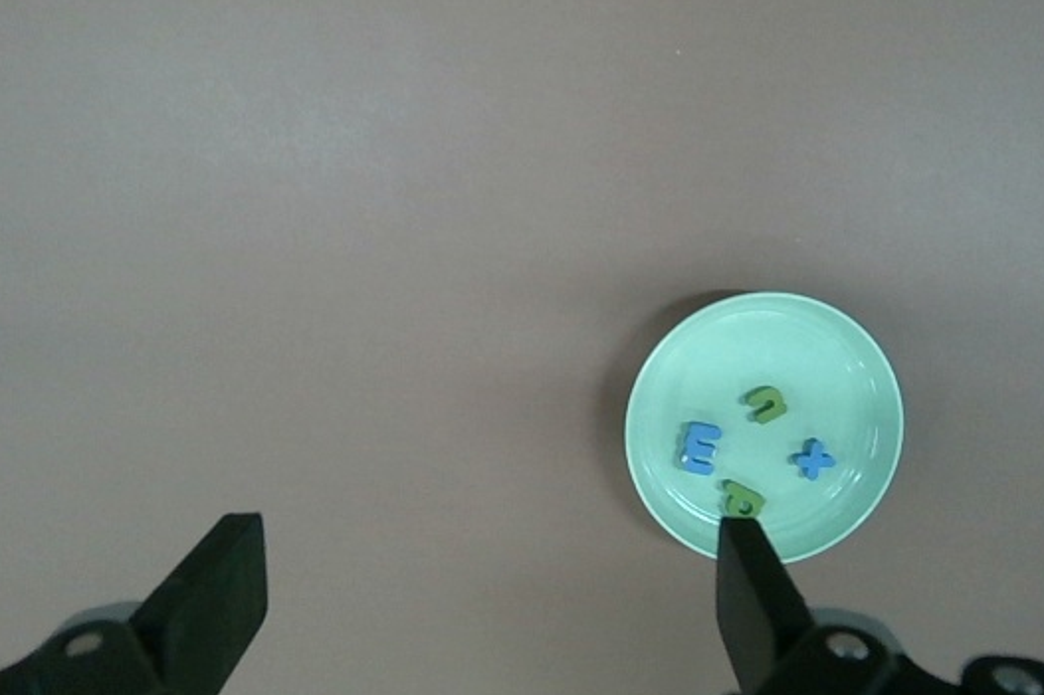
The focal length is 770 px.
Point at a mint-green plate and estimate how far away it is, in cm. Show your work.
Position in the image: (795, 345)
Opposite edges: (626, 427), (902, 427)
Span in pixels = 902 - 626 = 276 px
Physical span: about 19.6 cm
Depth = focal length * physical span / span in pixels = 770 * 19.6 / 276 = 54.7 cm
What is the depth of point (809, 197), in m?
0.560
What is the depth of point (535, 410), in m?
0.568
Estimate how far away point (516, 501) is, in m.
0.574
